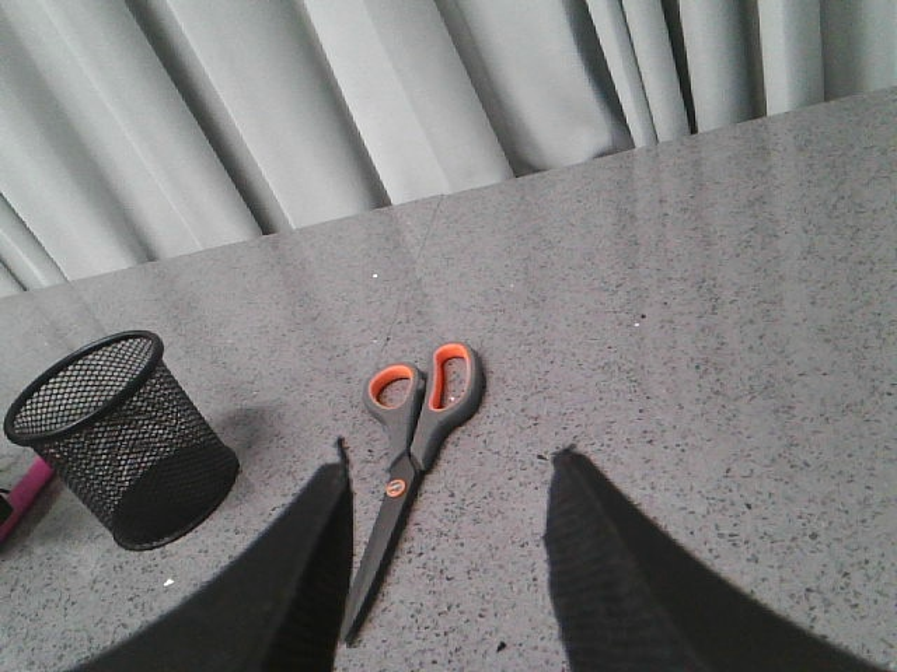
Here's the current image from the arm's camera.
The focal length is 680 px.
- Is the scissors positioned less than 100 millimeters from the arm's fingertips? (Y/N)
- N.
